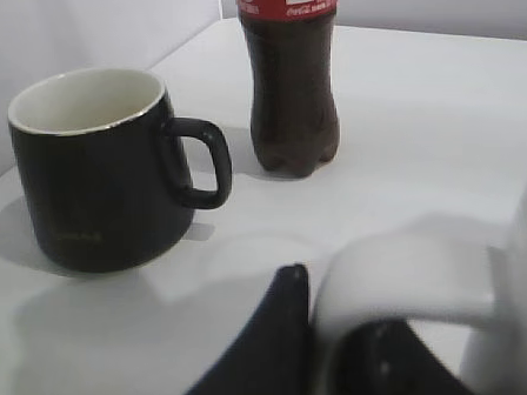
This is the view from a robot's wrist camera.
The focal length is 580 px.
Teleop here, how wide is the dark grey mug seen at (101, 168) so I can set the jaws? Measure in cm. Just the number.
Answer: 10.7
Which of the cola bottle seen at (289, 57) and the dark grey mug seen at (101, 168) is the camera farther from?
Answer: cola bottle
